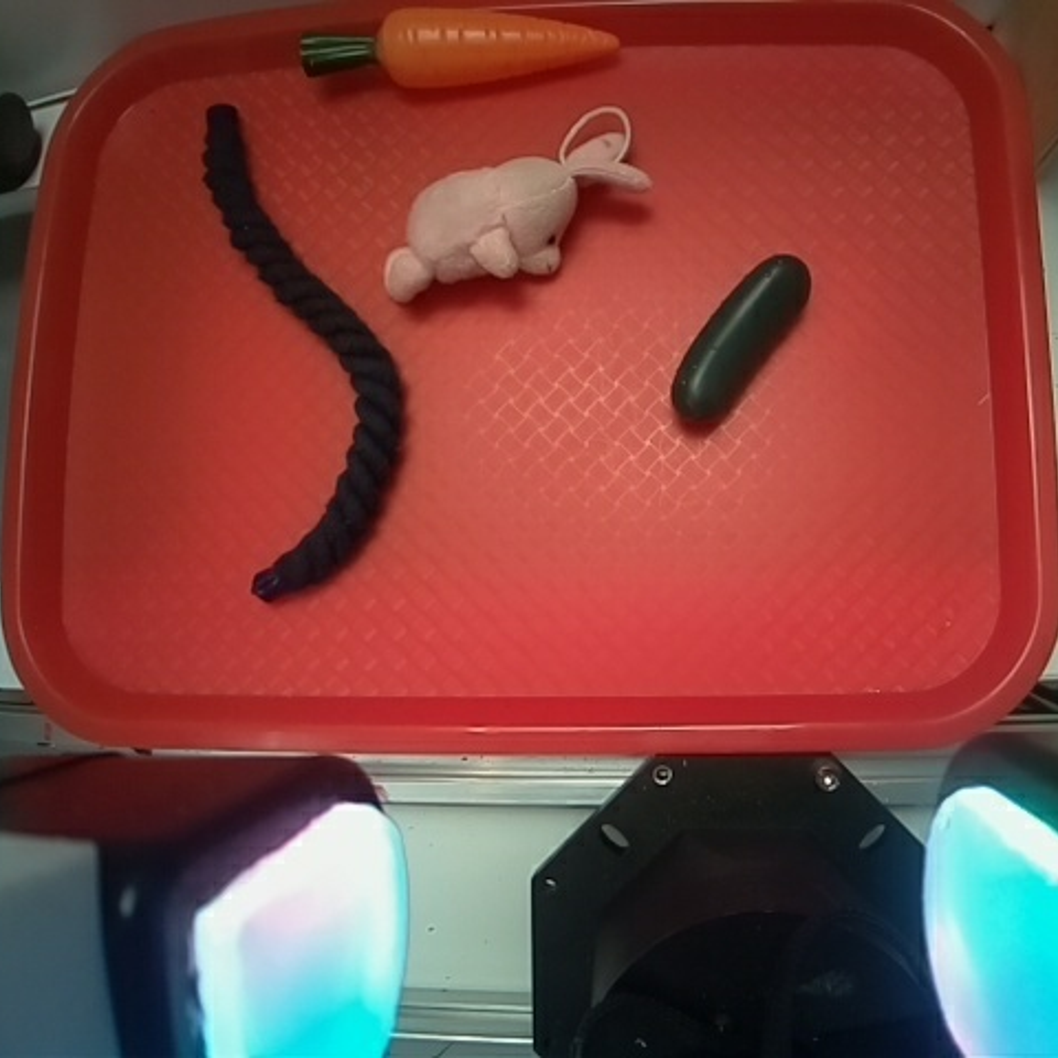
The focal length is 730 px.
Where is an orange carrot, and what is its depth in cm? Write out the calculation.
Location: (486, 45)
Endpoints: (300, 49), (616, 49)
Size in the image = 616 − 300 = 316 px
Actual size ≈ 13.4 cm
Distance = focal length × actual size ÷ size in the image = 730 × 13.4 ÷ 316 = 31.0 cm
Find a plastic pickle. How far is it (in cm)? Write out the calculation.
Location: (739, 336)
Endpoints: (680, 418), (799, 259)
Size in the image = √((799 − 680)² + (418 − 259)²) = 199 px
Actual size ≈ 7.6 cm
Distance = focal length × actual size ÷ size in the image = 730 × 7.6 ÷ 199 = 27.9 cm
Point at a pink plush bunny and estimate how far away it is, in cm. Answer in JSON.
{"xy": [499, 217], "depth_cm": 26.5}
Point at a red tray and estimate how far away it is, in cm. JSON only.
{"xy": [543, 640], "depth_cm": 28.8}
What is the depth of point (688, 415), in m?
0.27
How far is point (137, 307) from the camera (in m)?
0.30
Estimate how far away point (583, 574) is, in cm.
29.0
